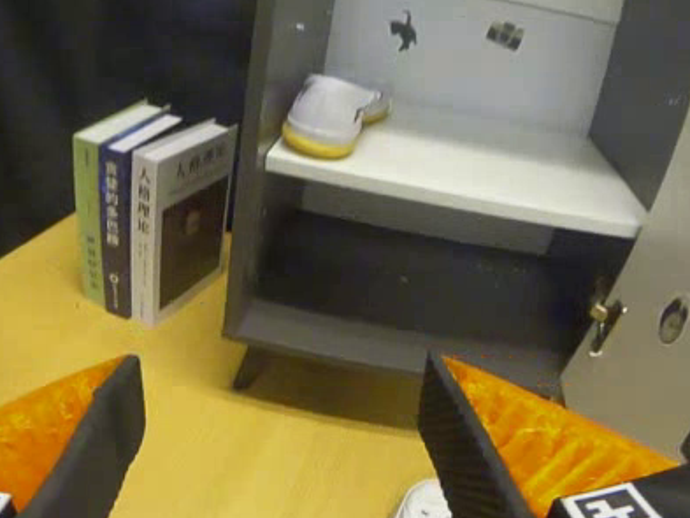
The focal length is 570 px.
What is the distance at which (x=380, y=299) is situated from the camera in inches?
24.82

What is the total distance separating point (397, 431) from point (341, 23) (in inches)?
21.70

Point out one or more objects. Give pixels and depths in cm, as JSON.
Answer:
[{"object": "shelf", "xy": [473, 165], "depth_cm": 52.0}]

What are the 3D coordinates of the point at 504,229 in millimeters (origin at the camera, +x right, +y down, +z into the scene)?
(217, -40, 765)

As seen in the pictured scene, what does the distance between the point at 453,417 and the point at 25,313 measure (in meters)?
0.68

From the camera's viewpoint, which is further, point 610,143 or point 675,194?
point 610,143

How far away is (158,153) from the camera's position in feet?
1.86

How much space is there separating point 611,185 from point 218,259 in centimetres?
50.5

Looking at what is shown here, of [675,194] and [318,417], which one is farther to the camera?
[318,417]

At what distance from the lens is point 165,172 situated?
0.58 metres

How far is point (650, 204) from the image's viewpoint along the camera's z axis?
0.48 metres

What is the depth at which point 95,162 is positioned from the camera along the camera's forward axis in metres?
0.57

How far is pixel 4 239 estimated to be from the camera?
0.99 meters

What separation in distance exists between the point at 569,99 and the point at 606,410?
0.44m

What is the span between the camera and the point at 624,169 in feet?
1.78

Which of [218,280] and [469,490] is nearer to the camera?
[469,490]

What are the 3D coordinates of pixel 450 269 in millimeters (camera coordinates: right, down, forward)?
(130, 18, 707)

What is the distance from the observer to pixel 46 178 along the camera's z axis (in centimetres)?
89.0
